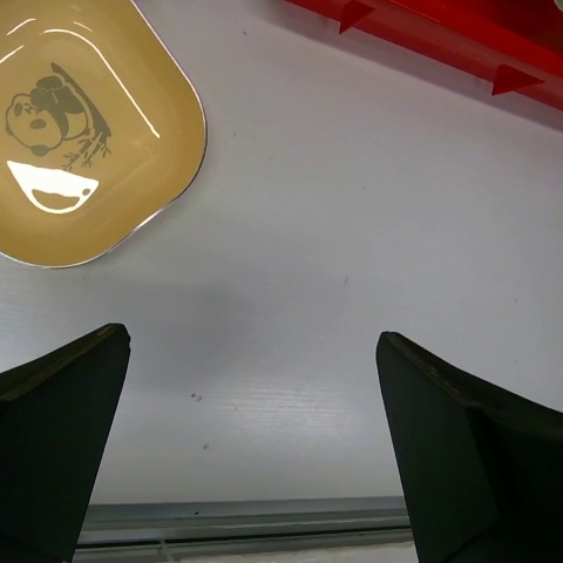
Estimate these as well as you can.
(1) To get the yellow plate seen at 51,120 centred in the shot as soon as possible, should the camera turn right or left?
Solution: Left.
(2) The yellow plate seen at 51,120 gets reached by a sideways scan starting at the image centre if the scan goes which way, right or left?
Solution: Left.
